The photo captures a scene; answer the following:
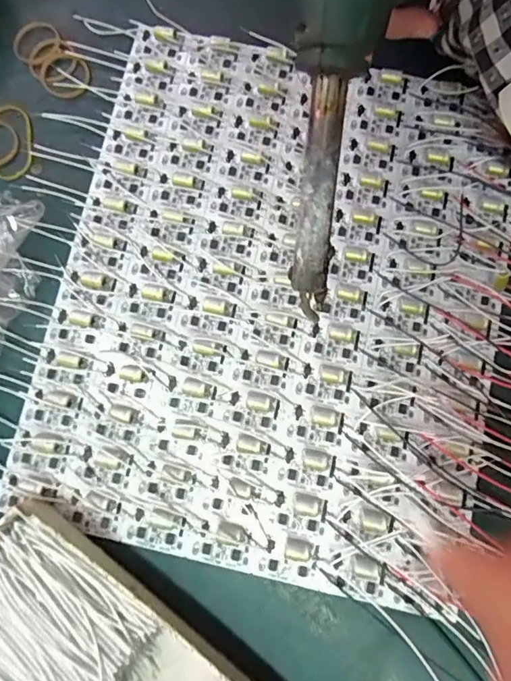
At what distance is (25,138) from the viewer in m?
0.282

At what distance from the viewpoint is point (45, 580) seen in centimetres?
25.2

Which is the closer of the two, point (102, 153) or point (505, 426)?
point (505, 426)

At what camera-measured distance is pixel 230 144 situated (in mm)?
276

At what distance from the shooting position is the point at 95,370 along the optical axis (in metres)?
0.275

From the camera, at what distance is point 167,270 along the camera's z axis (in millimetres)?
275

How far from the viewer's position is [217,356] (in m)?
0.270

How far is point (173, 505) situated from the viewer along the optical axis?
0.267 metres

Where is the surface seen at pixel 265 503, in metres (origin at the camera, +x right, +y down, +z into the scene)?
(0.007, 0.082, 0.264)

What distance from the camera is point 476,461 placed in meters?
0.255

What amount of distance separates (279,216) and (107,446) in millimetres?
157

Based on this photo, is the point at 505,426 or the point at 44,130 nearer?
the point at 505,426

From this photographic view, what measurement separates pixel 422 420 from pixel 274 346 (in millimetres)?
88

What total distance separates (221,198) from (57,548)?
0.197 metres

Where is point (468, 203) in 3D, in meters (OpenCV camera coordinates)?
(0.123, -0.080, 0.263)

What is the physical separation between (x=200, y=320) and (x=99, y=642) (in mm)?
157

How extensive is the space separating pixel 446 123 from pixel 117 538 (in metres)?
0.290

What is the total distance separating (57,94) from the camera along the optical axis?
284mm

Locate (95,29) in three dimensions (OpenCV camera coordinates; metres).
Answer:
(-0.096, -0.189, 0.277)

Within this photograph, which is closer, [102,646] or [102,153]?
[102,646]

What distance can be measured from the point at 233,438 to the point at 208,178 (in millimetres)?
148
